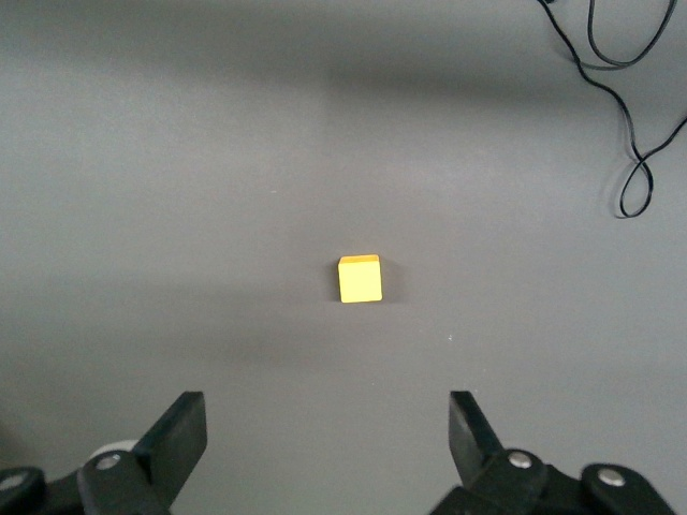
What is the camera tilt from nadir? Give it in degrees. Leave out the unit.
9

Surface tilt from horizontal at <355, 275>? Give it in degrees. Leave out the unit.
2

